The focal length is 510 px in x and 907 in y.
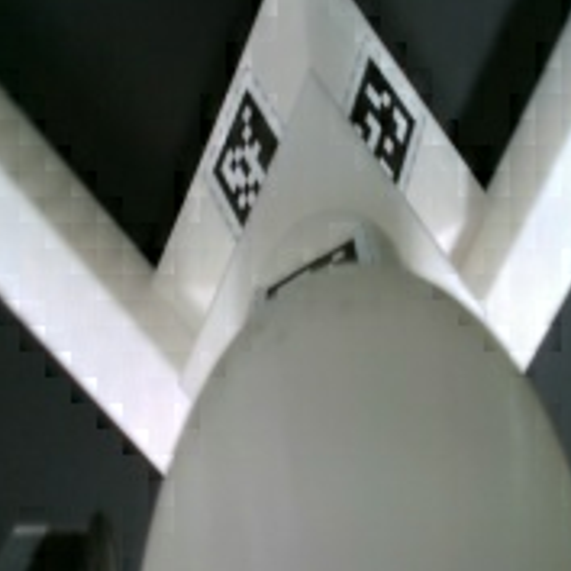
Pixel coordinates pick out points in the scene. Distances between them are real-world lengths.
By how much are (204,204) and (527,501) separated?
12.6 cm

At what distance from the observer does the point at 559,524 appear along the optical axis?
66mm

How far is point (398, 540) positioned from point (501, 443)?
0.62 inches

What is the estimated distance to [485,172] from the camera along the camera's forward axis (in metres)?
0.183

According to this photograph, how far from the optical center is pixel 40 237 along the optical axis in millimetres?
154

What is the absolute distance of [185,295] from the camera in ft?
0.582

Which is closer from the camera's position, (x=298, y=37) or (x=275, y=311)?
(x=275, y=311)

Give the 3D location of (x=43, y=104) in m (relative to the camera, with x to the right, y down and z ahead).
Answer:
(-0.082, -0.034, 0.178)

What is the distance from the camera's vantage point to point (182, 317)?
0.585 ft

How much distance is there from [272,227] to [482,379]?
0.065 meters

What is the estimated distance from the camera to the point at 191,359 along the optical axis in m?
0.129

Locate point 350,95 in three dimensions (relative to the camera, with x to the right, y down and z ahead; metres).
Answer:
(0.020, -0.034, 0.160)

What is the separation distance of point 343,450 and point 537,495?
26 mm

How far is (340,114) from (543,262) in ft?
0.261

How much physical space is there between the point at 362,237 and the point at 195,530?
57mm

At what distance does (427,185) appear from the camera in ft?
0.548

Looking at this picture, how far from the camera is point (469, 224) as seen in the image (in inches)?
6.80

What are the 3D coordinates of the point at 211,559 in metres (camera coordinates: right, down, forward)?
(-0.009, 0.020, 0.065)

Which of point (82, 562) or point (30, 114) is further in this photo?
point (30, 114)

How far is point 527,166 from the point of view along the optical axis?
0.165 metres
